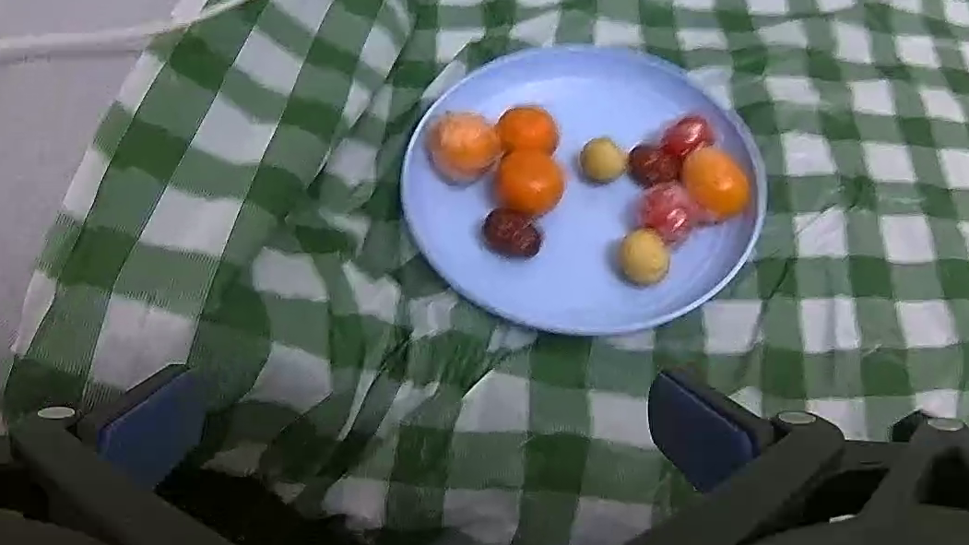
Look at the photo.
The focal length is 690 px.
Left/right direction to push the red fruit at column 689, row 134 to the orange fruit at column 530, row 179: left.
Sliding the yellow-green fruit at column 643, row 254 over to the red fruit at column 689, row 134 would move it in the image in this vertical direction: up.
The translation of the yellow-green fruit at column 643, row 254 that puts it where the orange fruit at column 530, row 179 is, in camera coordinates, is 2.1 in to the left, 1.5 in up and 1.1 in forward.
